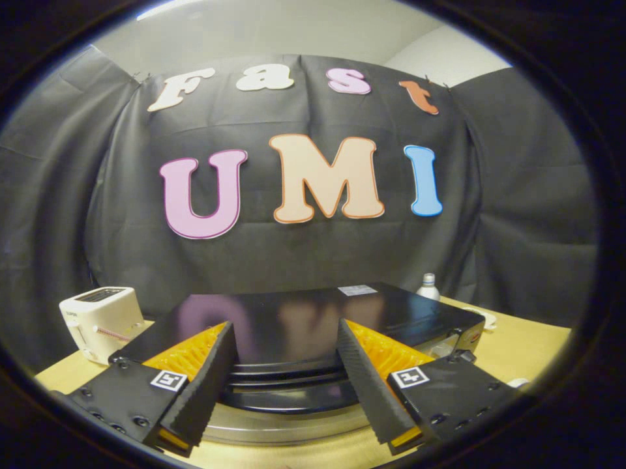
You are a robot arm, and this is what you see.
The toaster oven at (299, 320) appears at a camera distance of 198 mm.
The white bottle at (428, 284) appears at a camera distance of 415 mm.
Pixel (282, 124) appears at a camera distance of 614 mm.
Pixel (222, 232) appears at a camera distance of 575 mm.
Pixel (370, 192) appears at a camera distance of 658 mm.
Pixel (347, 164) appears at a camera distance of 644 mm.
